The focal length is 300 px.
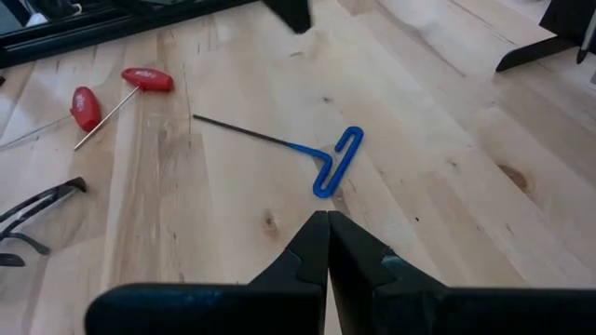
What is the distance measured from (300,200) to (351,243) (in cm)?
15.8

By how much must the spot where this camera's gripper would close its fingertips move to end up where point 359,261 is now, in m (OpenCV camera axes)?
(0.003, 0.002, -0.042)

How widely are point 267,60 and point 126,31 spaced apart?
24.6 centimetres

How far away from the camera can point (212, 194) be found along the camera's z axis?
24.8cm

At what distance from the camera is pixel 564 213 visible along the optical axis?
20.2cm

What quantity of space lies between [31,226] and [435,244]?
32.2cm

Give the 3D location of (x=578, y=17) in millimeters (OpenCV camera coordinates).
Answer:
(248, -135, 265)

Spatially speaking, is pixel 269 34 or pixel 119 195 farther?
pixel 269 34

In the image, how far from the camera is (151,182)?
264 millimetres

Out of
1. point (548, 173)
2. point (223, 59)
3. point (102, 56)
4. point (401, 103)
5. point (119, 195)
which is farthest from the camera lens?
point (102, 56)

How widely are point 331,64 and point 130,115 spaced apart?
23.0 centimetres

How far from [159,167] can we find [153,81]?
0.415 ft

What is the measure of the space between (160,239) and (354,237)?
0.637 ft

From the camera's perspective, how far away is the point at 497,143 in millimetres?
245

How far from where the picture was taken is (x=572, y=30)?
273mm

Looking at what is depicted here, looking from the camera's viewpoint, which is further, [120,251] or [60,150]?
[60,150]

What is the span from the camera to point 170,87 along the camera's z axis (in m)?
0.345

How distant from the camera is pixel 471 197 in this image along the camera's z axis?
0.218 metres

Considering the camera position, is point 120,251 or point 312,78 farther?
point 312,78

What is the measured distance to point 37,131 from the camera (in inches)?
12.98

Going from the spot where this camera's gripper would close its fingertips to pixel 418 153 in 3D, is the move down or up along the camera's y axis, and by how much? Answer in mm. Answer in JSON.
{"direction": "up", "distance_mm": 32}

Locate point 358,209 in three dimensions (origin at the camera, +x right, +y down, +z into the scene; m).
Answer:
(0.044, 0.030, 0.224)

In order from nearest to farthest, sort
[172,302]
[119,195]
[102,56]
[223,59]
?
[172,302] < [119,195] < [223,59] < [102,56]

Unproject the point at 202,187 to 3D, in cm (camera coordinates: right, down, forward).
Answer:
(-8.2, 1.5, 25.4)

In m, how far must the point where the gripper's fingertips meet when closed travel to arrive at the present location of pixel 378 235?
0.113

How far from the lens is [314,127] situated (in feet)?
0.921

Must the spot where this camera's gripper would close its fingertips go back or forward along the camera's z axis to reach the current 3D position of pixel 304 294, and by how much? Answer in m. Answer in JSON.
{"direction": "back", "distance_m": 0.075}
